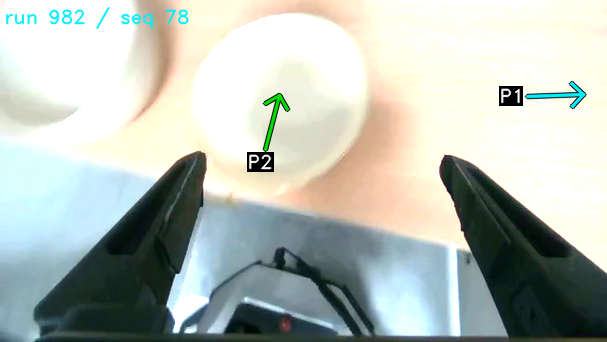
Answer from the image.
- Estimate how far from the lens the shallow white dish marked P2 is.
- 26 cm.
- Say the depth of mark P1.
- 21 cm.
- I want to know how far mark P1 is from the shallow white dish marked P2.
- 22 cm.
